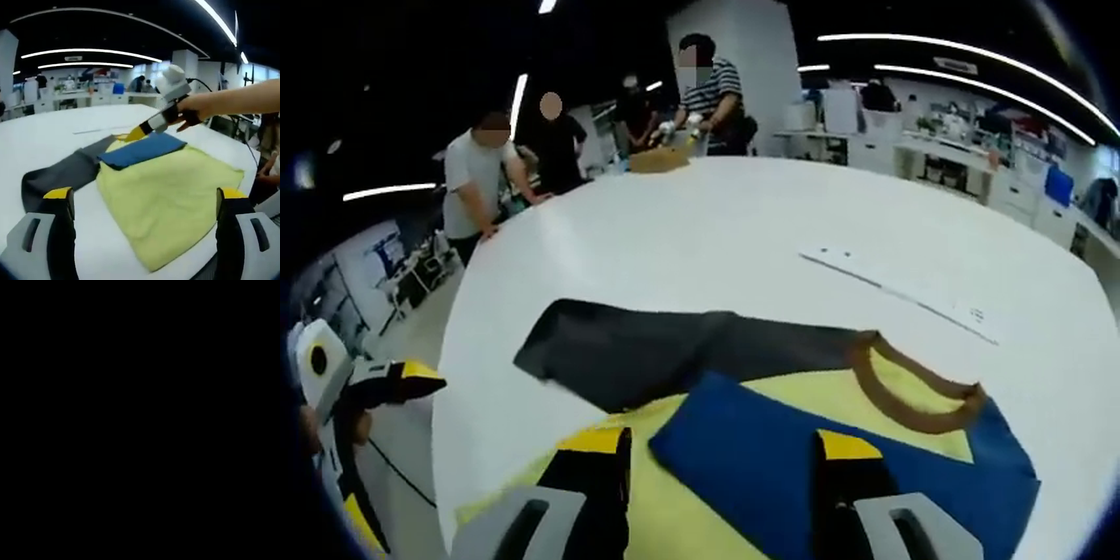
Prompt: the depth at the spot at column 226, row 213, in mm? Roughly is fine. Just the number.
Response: 58

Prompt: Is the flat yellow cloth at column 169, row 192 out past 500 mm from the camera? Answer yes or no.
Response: no

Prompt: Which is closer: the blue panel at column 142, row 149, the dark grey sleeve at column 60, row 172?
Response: dark grey sleeve

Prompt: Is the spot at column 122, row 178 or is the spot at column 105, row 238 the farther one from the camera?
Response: spot at column 122, row 178

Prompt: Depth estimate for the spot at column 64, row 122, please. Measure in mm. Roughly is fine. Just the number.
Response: 595

